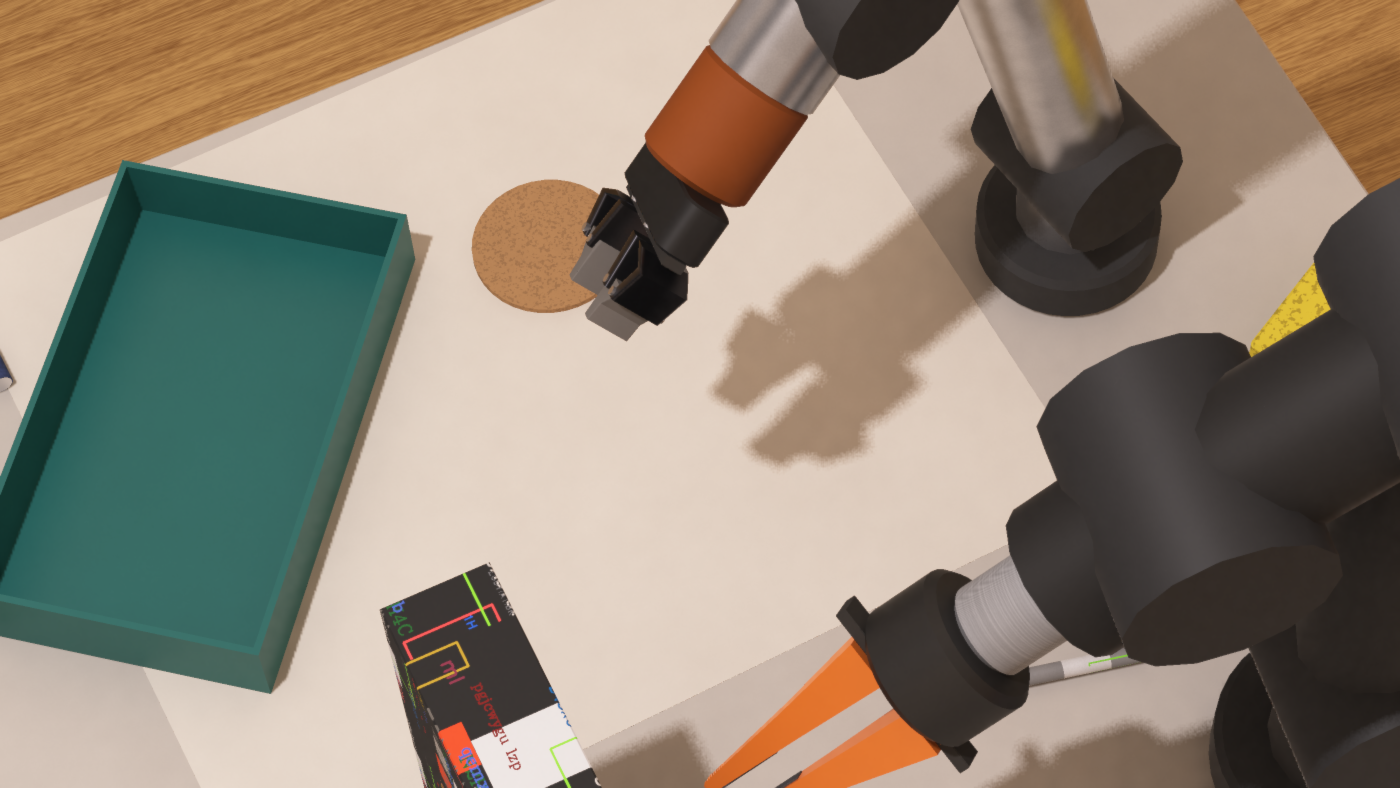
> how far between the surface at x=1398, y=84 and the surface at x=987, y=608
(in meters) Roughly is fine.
1.7 m
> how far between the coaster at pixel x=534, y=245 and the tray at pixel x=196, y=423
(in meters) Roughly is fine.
0.2 m
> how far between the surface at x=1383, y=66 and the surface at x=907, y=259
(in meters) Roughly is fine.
1.3 m
